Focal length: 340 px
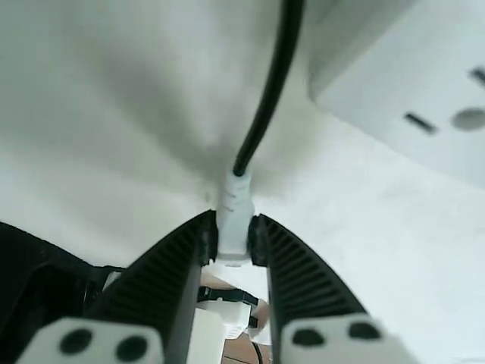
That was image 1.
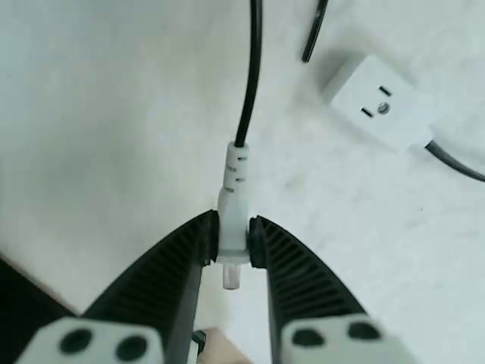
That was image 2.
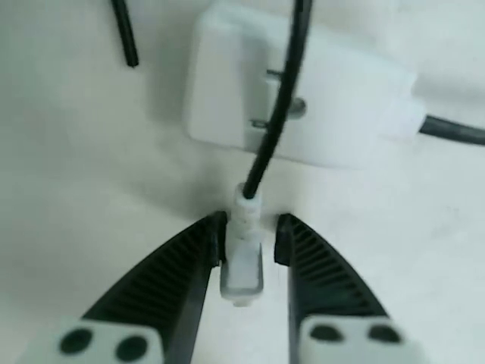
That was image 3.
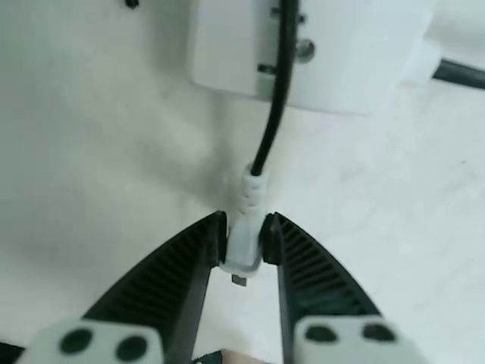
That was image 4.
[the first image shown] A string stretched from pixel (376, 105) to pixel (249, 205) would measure 0.068 m.
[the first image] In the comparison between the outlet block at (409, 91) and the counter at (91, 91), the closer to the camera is the outlet block.
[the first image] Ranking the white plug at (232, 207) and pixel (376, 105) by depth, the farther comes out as the white plug at (232, 207).
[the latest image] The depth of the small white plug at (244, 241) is 0.122 m.
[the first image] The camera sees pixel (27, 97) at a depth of 0.102 m.
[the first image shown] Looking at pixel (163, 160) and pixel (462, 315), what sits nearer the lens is pixel (163, 160).
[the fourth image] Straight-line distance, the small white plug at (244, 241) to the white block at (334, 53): 0.071 m.
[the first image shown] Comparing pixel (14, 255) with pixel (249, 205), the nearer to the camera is pixel (249, 205).
